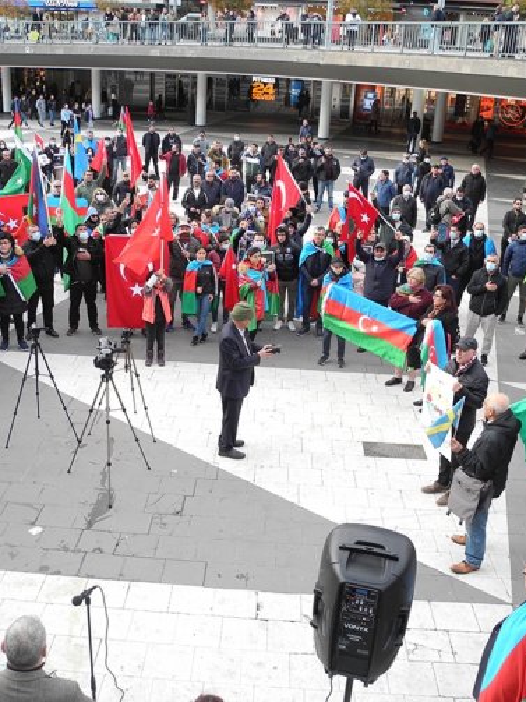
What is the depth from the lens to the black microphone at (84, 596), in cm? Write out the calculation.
Edges: (71, 604), (98, 587)
Actual size across the line of sight: about 21.7 cm
Size in the image = sqrt((98 - 71)^2 + (604 - 587)^2) = 32 px
Focal length: about 780 px
Depth = focal length * actual size / size in the image = 780 * 21.7 / 32 = 528.9 cm
